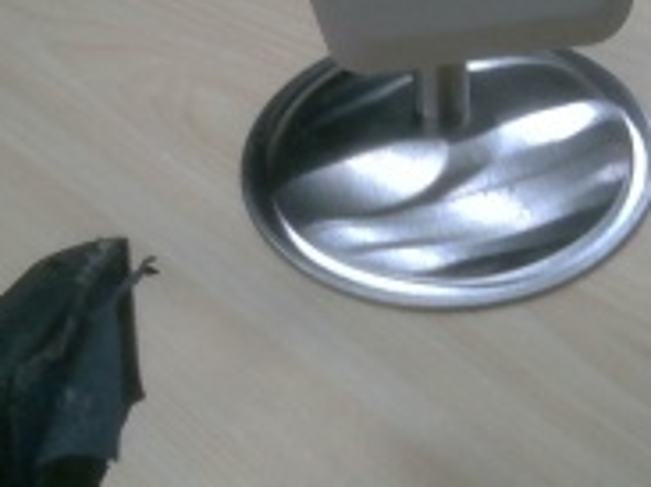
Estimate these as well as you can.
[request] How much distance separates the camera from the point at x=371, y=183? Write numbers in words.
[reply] twenty-seven centimetres
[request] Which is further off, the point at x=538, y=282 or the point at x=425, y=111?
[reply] the point at x=425, y=111
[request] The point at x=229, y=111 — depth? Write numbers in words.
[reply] thirty-one centimetres
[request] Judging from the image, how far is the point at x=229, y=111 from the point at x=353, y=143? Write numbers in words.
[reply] six centimetres
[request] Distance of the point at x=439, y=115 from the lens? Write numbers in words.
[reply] twenty-eight centimetres
